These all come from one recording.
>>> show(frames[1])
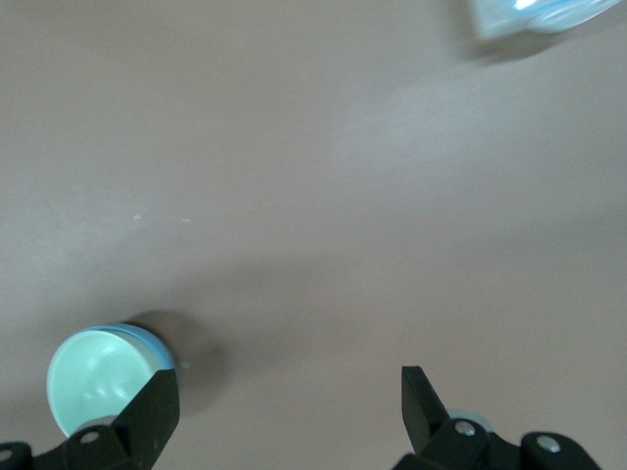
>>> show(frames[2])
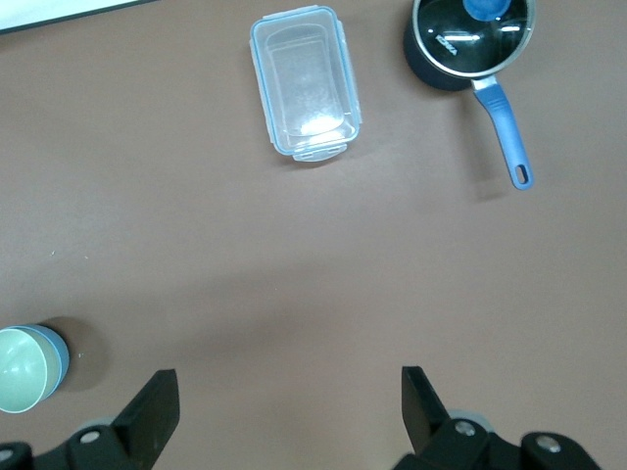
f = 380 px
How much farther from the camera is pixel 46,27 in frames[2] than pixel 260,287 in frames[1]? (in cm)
18.5

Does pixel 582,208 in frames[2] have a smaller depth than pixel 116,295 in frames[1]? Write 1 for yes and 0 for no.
0

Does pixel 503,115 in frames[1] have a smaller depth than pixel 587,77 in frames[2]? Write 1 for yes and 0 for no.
1

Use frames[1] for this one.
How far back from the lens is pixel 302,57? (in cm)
41.6

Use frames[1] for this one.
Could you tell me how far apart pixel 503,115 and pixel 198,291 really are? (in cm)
39.8

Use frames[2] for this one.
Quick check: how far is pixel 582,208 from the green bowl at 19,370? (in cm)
98.3

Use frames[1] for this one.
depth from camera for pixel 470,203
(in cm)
42.3

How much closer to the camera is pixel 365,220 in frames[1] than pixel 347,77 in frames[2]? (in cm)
15.3

